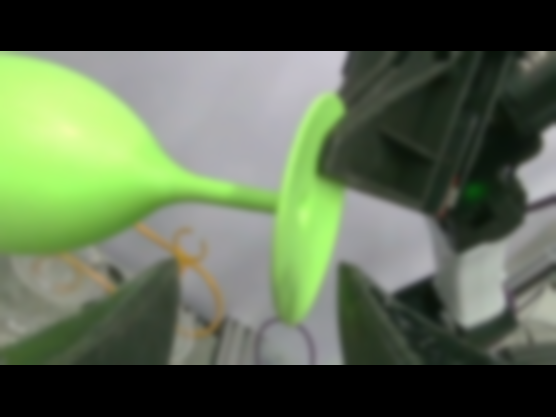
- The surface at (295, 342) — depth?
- 97.5 cm
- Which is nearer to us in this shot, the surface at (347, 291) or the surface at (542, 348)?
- the surface at (347, 291)
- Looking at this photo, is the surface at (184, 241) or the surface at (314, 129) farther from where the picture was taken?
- the surface at (184, 241)
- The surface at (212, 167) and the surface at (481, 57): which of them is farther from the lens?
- the surface at (212, 167)
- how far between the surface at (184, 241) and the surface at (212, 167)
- 16.0 cm
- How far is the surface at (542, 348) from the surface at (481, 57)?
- 76.9 cm
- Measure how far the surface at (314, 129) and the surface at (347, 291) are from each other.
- 5.8 cm
